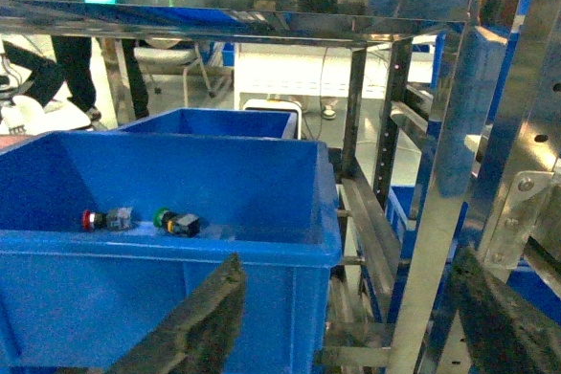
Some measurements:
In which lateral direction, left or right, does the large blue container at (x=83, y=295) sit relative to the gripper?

left

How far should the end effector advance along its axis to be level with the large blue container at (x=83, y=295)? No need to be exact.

about 18 cm

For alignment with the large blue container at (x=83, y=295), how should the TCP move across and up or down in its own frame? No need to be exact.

left: 23 cm, down: 21 cm

